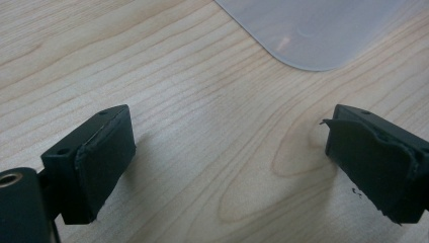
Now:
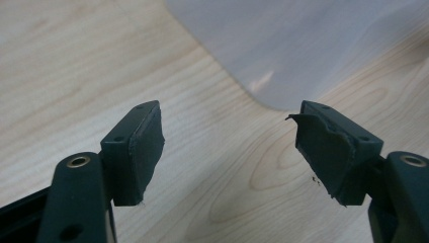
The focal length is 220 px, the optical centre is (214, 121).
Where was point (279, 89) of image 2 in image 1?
[306, 44]
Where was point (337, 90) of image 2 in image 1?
[382, 46]
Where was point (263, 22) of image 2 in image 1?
out of view
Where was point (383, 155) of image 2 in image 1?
out of view
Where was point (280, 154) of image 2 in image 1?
[312, 128]
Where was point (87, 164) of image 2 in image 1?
on the gripper
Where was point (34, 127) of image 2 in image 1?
out of view
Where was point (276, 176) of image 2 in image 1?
[308, 158]
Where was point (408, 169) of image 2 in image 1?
on the gripper
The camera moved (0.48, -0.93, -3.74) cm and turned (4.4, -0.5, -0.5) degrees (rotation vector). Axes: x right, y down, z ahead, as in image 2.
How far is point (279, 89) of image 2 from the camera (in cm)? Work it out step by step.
In image 1: (306, 44)
Lens distortion: small
Corrected for the turn = (306, 44) rotated by (-4.4, 0.5, 0.5) degrees = (307, 63)
Disparity in x = 307 − 279 = 28 px
Pixels from centre = 307 − 214 = 93 px
Depth = (focal length × move right − pixels from centre × move ahead) / disparity = (220 × 0.48 − 93 × (-3.74)) / 28 = (105.6 − (-347.82)) / 28 = 453.42 / 28 = 16.2 cm
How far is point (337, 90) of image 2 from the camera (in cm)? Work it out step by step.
In image 1: (382, 46)
Lens distortion: small
Corrected for the turn = (382, 46) rotated by (-4.4, 0.5, 0.5) degrees = (382, 65)
Disparity in x = 382 − 337 = 45 px
Pixels from centre = 382 − 214 = 168 px
Depth = (focal length × move right − pixels from centre × move ahead) / disparity = (220 × 0.48 − 168 × (-3.74)) / 45 = (105.6 − (-628.32)) / 45 = 733.92 / 45 = 16.3 cm
